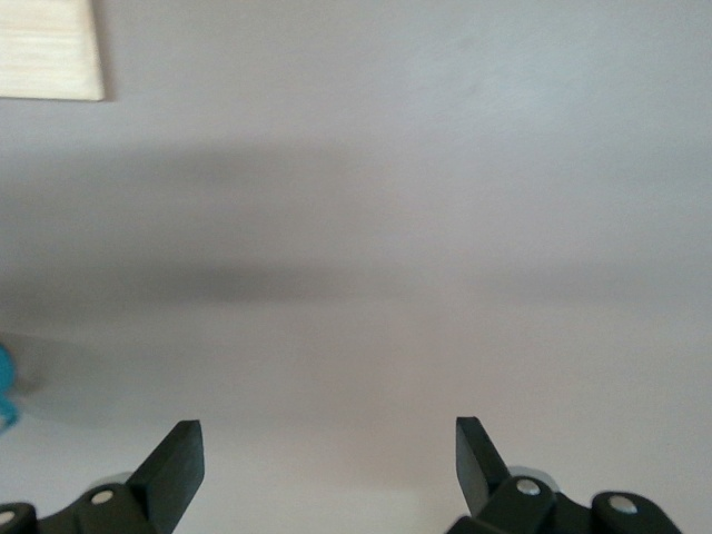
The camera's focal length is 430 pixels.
If I'm looking through this camera, how far away is the teal cup @ column 5, row 383?
0.392 m
If I'm looking through this camera, how far away is the bamboo cutting board @ column 50, row 49?
0.311 m
If I'm looking through this camera, how far away is the spot at pixel column 27, row 292?
0.375 m
If I'm looking through this camera, how far away is the spot at pixel column 50, row 82?
0.318 m
If I'm looking through this camera, how far away is the spot at pixel column 217, row 82?
0.323 m
